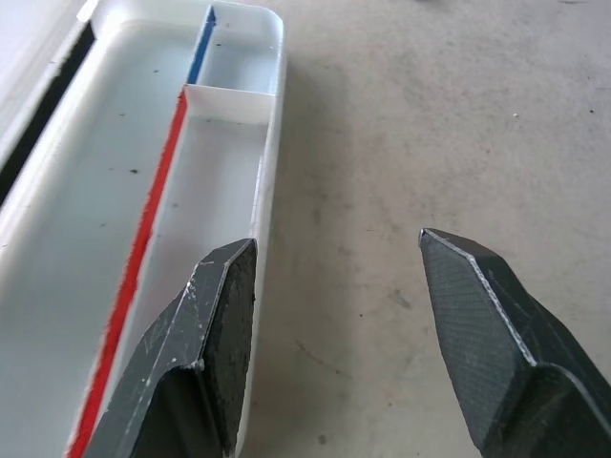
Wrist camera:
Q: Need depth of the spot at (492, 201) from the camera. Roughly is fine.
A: approximately 16 centimeters
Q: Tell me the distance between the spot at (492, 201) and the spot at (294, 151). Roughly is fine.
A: approximately 9 centimeters
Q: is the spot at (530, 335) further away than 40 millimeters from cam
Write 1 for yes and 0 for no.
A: 1
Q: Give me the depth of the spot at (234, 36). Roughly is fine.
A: approximately 19 centimeters
